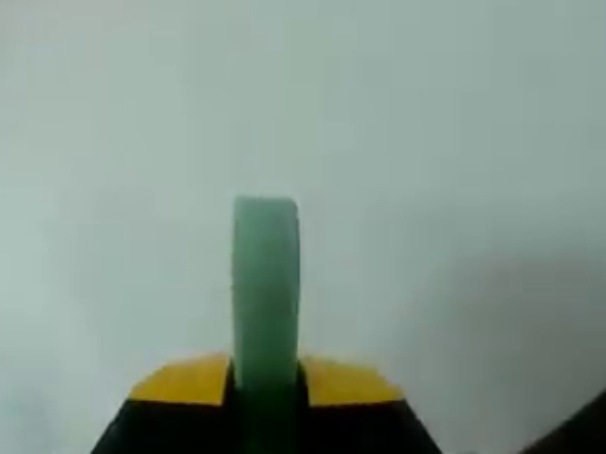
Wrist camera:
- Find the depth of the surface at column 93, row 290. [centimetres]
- 57.1 centimetres.
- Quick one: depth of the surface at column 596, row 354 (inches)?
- 12.0 inches.
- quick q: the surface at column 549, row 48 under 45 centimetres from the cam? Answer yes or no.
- Yes.
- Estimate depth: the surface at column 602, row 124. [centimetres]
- 28.2 centimetres.
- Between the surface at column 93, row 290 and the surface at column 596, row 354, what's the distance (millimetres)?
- 614 millimetres.
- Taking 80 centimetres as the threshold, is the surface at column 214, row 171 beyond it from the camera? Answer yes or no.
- No.
